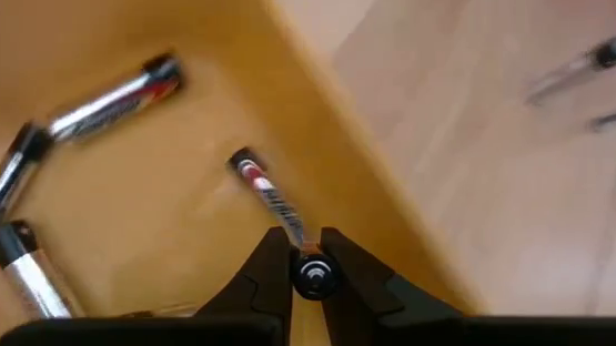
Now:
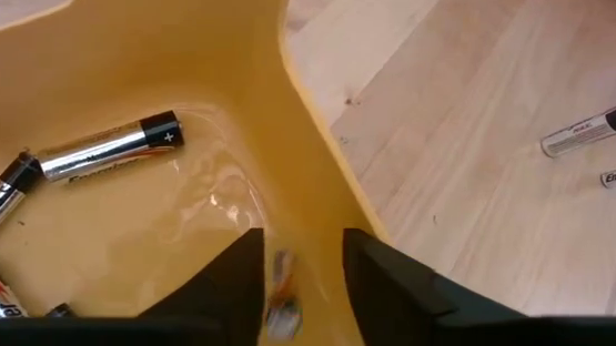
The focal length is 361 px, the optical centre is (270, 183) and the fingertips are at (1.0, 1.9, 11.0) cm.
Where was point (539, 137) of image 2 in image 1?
[523, 84]
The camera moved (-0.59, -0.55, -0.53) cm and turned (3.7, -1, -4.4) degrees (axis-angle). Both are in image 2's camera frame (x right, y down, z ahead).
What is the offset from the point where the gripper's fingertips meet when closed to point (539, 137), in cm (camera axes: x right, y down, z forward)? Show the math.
Same point in image 1: (523, 84)
Lens distortion: small
Corrected for the turn = (523, 84) rotated by (-3.7, 1, 4.4) degrees = (535, 127)
Disparity in y = 127 - 137 = -10 px
Pixels from centre = 127 - 183 = -56 px
Depth = (focal length * move down - pixels from centre * move ahead) / disparity = (361 * (-0.55) - (-56) * (-0.53)) / (-10) = (-198.55 - 29.68) / (-10) = -228.23 / (-10) = 22.8 cm
Right of the camera ~ 17.2 cm
Down from the camera ~ -3.0 cm
Offset = (right, down, depth) - fingertips = (17.2, -3.0, 22.8) - (1.0, 1.9, 11.0) = (16.2, -4.9, 11.8) cm
If I closed now, would that point be between the fingertips? no
